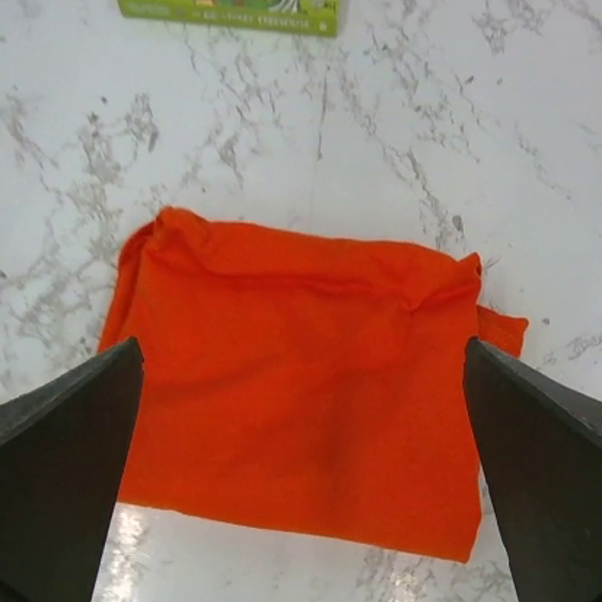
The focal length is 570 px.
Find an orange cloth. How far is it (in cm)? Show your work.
Location: (302, 410)
Edges: (281, 529), (329, 240)
Apparent span = √((329 − 281)² + (529 − 240)²) = 293 px
True span ≈ 18.0 cm
Distance from the camera = focal length × true span ÷ apparent span = 570 × 18.0 ÷ 293 = 35.0 cm
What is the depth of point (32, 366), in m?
0.38
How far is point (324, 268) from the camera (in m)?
0.38
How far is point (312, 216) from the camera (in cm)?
43.4
